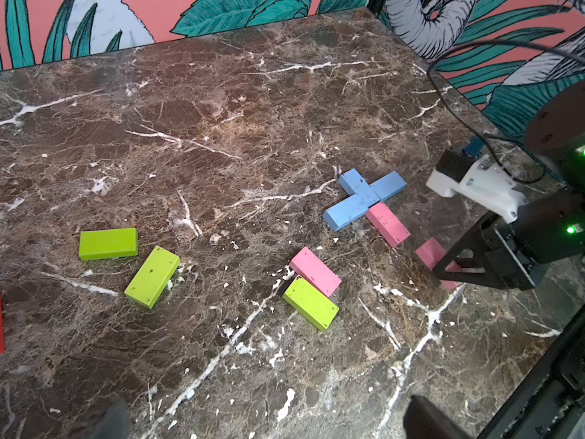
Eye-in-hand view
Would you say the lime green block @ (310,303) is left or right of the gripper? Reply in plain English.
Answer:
My answer: right.
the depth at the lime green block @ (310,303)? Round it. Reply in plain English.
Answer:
It's 33 cm away.
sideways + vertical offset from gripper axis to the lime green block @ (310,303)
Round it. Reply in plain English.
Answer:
You'd move 5 cm to the right and 11 cm down.
